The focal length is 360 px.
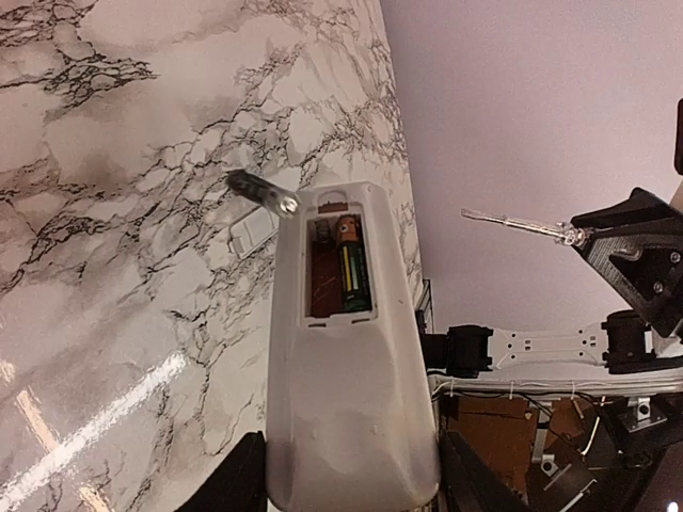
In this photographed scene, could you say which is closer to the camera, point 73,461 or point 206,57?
point 73,461

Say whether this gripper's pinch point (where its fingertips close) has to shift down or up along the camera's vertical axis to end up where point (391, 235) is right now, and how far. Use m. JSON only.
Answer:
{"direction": "up", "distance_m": 0.064}

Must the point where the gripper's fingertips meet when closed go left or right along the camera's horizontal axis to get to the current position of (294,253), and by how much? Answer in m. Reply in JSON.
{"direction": "left", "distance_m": 0.021}

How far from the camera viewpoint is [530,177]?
634 millimetres

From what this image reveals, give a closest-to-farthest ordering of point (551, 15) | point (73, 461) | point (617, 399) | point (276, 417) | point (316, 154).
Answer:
point (276, 417), point (73, 461), point (316, 154), point (551, 15), point (617, 399)

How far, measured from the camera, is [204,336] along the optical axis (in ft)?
0.664

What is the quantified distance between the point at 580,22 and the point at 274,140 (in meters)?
0.658

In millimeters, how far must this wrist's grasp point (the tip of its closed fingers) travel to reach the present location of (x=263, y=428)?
182

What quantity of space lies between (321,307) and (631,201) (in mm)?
197

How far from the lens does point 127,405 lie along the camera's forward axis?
0.147m

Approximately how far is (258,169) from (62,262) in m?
0.162

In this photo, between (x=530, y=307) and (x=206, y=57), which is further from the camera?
(x=530, y=307)

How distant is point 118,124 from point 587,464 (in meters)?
1.022

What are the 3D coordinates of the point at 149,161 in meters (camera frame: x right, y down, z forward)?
(-0.105, -0.054, 0.167)

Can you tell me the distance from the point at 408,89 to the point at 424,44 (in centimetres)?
10.2

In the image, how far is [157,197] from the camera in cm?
17.3

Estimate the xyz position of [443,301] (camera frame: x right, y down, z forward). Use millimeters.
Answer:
(216, 86, 796)

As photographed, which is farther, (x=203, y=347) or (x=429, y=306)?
(x=429, y=306)

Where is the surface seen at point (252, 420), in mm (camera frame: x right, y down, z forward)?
(-69, 113, 237)

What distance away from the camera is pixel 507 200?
66.7 cm

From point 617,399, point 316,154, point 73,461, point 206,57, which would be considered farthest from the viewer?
point 617,399

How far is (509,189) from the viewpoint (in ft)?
2.162

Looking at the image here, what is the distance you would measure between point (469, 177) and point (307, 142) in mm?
460

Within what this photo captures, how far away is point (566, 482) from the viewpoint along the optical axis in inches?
26.06

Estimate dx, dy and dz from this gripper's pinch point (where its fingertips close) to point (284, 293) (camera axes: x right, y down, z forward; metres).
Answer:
(-0.023, -0.043, 0.027)

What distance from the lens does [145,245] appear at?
0.166 meters

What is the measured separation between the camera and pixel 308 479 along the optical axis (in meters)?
0.079
